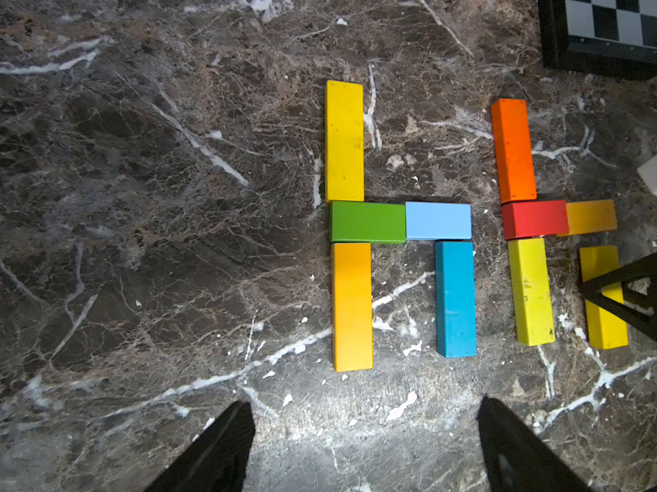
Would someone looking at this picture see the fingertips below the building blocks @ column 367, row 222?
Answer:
yes
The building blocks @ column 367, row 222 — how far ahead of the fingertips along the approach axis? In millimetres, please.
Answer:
149
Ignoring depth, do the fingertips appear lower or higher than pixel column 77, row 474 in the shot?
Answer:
higher
